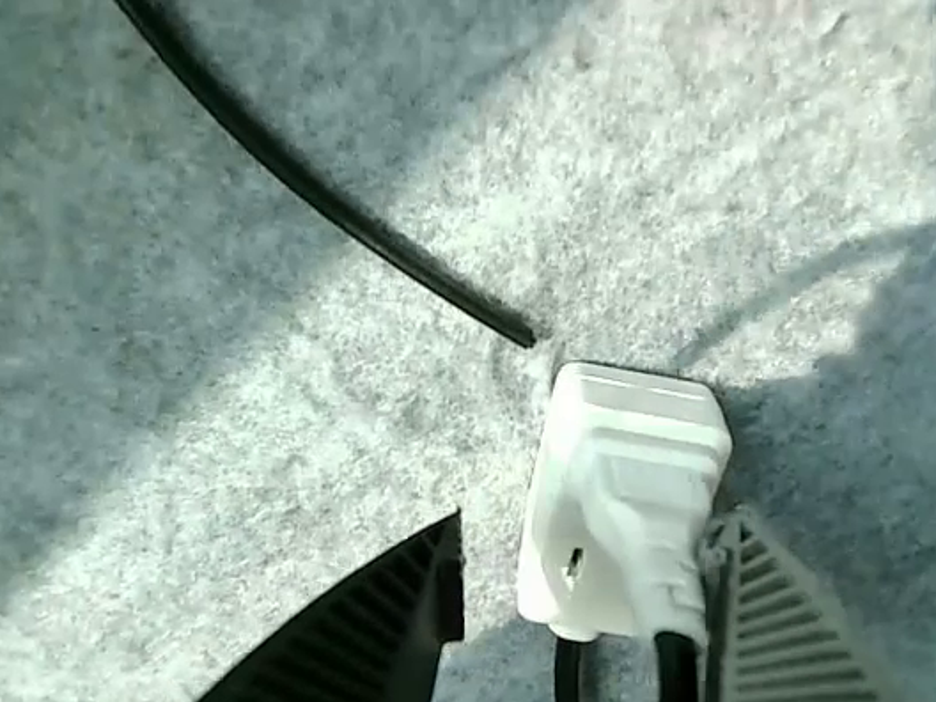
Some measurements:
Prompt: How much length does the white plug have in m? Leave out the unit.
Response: 0.047

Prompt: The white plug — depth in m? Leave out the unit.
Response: 0.131

